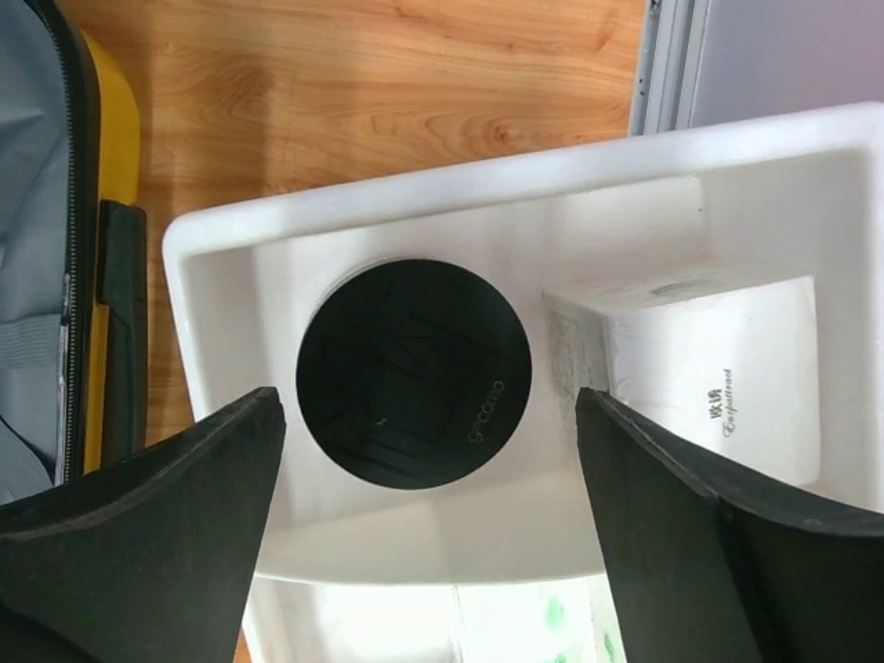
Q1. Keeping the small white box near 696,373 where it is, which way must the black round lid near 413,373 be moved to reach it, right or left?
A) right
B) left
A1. A) right

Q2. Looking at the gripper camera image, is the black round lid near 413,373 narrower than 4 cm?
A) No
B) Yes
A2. A) No

